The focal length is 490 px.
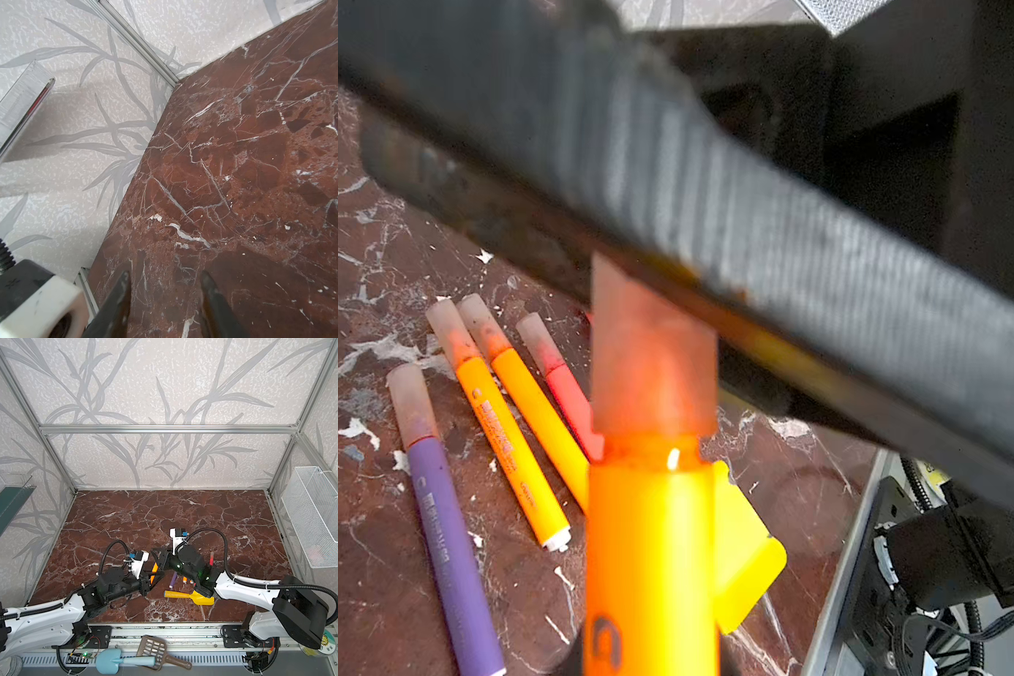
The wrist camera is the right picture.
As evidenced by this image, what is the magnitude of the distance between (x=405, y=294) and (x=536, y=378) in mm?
82

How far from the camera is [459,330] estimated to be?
25.5 cm

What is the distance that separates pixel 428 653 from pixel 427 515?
1.89 inches

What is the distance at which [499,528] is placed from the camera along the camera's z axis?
0.225 metres

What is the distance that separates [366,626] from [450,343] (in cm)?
12.4

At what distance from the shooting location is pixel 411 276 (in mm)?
269

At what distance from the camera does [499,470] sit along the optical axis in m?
0.240

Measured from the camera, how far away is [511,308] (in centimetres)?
30.4

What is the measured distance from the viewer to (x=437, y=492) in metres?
0.203

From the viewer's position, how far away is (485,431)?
0.246m

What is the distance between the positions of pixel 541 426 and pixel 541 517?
47mm

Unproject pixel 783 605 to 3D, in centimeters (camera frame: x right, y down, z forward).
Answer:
(6.8, 16.1, 31.6)

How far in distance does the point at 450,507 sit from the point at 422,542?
0.058 ft

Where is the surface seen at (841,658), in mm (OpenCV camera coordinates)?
(107, 195, 322)

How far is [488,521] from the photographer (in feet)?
0.733

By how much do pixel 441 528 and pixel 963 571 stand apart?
347mm

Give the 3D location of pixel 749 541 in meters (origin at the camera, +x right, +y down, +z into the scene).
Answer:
(0.044, 0.116, 0.300)

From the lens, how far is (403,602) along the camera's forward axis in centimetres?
18.5
